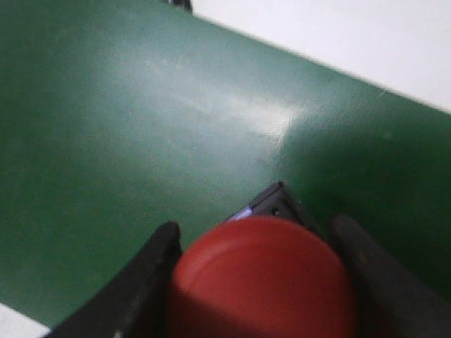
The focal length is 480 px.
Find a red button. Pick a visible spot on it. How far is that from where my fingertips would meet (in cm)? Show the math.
Where the fingertips would meet: at (264, 258), depth ≈ 11.7 cm
Red button: at (262, 302), depth ≈ 8.5 cm
Ahead = object depth - fingertip depth = 8.5 - 11.7 = -3.2 cm
Right of the fingertips ≈ -0.1 cm
Down from the fingertips ≈ -0.1 cm
Total distance = √(ahead² + right² + down²) = √((-3.2)² + (-0.1)² + (-0.1)²) = 3.2 cm
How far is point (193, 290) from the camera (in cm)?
8.7
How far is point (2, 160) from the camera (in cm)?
22.0
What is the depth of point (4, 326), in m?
0.293
